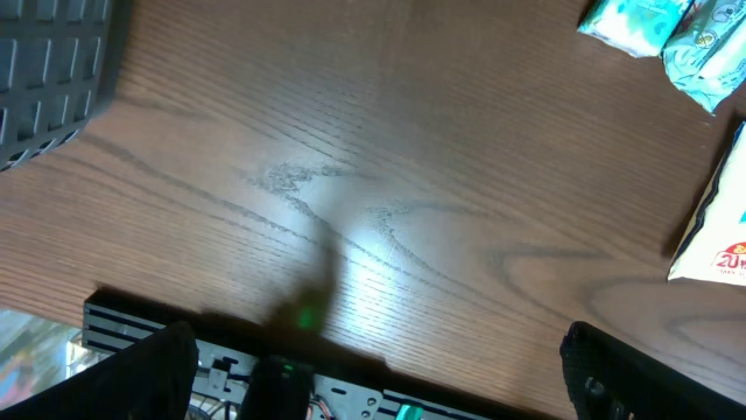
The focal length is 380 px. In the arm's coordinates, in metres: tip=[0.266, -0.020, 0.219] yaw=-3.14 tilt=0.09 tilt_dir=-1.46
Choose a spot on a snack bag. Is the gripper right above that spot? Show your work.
Snack bag: at (633, 23)
Going straight down, the gripper lands at: (378, 150)
Offset right in the image ≈ 0.164 m
Offset up in the image ≈ 0.093 m
Image right, in the arm's axes = (cos(yaw), sin(yaw)) = (cos(-3.14), sin(-3.14)) = (-1.000, -0.002)
Image up, in the arm's axes = (-sin(yaw), cos(yaw)) = (0.002, -1.000)
Move = offset right * image right + offset up * image up = 0.164 * (-1.000, -0.002) + 0.093 * (0.002, -1.000) = (-0.164, -0.093) m
New position = tip + move = (0.266, -0.020) + (-0.164, -0.093) = (0.102, -0.113) m
Length of the move = sqrt((-0.164)^2 + (-0.093)^2) = 0.189 m
Lined up (within 0.02 m)? 0.189 >= 0.02, so no
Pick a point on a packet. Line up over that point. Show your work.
Packet: at (711, 254)
Going straight down, the gripper lands at: (378, 150)
Offset right in the image ≈ 0.297 m
Offset up in the image ≈ -0.087 m
Image right, in the arm's axes = (cos(yaw), sin(yaw)) = (cos(-3.14), sin(-3.14)) = (-1.000, -0.002)
Image up, in the arm's axes = (-sin(yaw), cos(yaw)) = (0.002, -1.000)
Move = offset right * image right + offset up * image up = 0.297 * (-1.000, -0.002) + (-0.087) * (0.002, -1.000) = (-0.297, 0.086) m
New position = tip + move = (0.266, -0.020) + (-0.297, 0.086) = (-0.031, 0.066) m
Length of the move = sqrt((-0.297)^2 + 0.086^2) = 0.309 m
Lined up already (within 0.02 m)? 0.309 >= 0.02, so no
